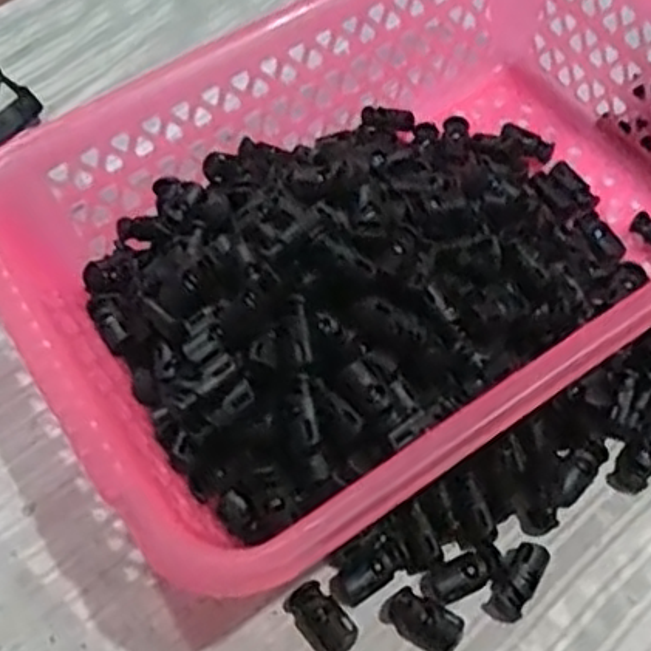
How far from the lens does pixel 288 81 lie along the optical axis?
40.5 centimetres

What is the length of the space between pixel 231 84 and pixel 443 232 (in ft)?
0.390

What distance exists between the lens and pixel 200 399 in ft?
1.006

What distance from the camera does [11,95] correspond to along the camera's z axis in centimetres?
49.1

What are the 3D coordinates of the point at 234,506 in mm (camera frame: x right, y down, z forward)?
(-32, 63, 318)

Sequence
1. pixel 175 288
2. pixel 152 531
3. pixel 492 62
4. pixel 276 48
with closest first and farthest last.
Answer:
1. pixel 152 531
2. pixel 175 288
3. pixel 276 48
4. pixel 492 62

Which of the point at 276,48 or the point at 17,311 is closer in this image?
the point at 17,311

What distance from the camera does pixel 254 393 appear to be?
12.12 inches

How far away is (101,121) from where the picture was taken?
1.236 feet

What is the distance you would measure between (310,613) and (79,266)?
7.29 inches

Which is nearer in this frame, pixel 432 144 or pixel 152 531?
pixel 152 531

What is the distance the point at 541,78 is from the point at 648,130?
67mm

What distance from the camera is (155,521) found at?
10.80 inches

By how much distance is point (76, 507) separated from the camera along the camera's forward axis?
0.364m

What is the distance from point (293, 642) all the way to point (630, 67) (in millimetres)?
285

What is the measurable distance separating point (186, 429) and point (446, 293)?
0.106 metres

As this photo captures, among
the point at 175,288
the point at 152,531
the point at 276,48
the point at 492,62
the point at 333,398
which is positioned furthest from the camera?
the point at 492,62

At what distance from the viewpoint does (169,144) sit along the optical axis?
39.7cm

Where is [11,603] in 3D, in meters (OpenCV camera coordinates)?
(-0.117, 0.104, 0.345)

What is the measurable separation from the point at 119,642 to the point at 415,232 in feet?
0.605

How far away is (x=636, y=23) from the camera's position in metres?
0.387

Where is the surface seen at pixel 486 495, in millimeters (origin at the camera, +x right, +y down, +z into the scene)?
(59, 63, 328)
